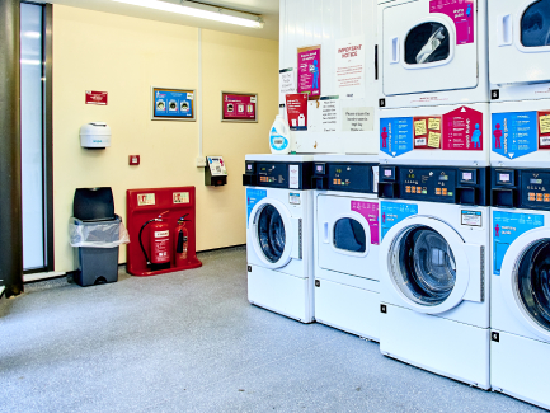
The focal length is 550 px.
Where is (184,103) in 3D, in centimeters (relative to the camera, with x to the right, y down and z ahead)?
(-96, -119, 684)

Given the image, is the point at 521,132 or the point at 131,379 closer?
the point at 521,132

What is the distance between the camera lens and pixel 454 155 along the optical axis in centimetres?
284

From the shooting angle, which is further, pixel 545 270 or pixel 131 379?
pixel 131 379

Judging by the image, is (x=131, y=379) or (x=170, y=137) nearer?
(x=131, y=379)

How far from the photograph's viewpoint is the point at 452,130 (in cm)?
285

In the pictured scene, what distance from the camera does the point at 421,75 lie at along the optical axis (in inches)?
118

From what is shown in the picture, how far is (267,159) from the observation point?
14.5 ft

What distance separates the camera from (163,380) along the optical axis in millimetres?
3348

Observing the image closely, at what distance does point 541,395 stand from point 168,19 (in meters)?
5.58

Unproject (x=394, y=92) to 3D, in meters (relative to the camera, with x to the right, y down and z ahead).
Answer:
(0.71, -0.68, 3.18)

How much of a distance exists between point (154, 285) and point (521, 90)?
4206 mm

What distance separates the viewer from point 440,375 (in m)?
3.02

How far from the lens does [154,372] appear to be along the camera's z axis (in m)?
3.48

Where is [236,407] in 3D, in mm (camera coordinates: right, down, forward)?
(-165, 1011, 2901)

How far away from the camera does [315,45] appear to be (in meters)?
4.46

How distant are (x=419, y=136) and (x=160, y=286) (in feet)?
11.3

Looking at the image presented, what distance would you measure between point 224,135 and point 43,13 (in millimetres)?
2163

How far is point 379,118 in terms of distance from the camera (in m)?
3.32

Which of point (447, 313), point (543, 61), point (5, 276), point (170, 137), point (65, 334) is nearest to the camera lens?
point (543, 61)

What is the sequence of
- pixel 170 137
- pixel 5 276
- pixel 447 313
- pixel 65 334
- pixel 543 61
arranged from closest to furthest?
pixel 543 61 → pixel 447 313 → pixel 65 334 → pixel 5 276 → pixel 170 137

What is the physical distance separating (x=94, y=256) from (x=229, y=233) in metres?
1.84

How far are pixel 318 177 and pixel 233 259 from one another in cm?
303
